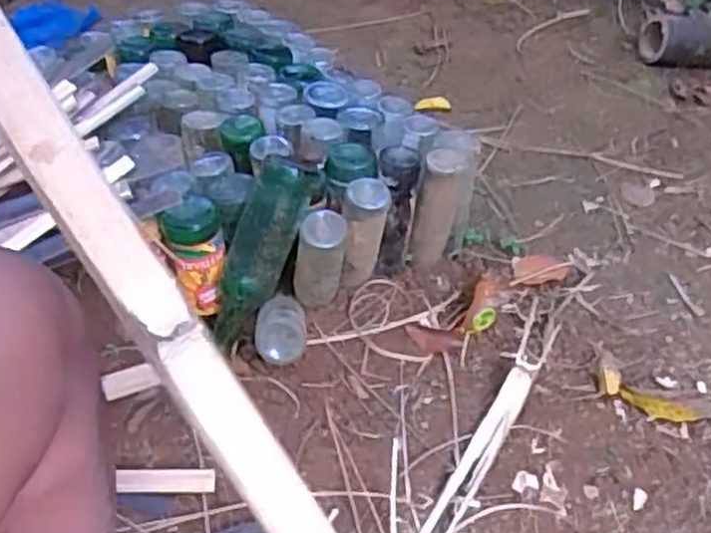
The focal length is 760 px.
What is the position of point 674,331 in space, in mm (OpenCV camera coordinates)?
(456, 93, 1095)

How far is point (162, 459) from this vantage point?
0.902 m

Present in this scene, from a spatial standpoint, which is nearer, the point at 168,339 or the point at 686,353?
the point at 168,339

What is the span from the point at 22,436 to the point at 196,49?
2.886 ft

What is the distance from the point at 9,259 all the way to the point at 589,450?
0.717 m

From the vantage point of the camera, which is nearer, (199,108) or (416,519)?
(416,519)

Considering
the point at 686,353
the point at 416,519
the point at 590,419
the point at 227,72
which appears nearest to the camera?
the point at 416,519

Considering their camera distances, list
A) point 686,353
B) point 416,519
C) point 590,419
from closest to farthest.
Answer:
point 416,519 → point 590,419 → point 686,353

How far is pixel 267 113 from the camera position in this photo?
3.686 feet

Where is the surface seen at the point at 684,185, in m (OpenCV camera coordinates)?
(0.593, -0.146, 1.380)

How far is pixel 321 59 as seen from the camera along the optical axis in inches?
48.23

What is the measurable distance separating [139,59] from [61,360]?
0.845 m

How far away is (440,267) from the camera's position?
3.749 ft

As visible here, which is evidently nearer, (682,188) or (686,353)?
(686,353)

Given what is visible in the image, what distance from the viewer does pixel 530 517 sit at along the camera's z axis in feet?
2.842

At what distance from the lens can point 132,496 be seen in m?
0.846

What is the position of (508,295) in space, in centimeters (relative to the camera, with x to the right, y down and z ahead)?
(22.2, 4.2, 111.2)

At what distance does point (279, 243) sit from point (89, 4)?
4.457 feet

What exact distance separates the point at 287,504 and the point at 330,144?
2.547 feet

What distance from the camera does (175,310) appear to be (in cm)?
28.6

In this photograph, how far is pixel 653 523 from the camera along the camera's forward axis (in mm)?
869

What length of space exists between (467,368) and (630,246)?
41.0 centimetres

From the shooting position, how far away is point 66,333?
48.6cm
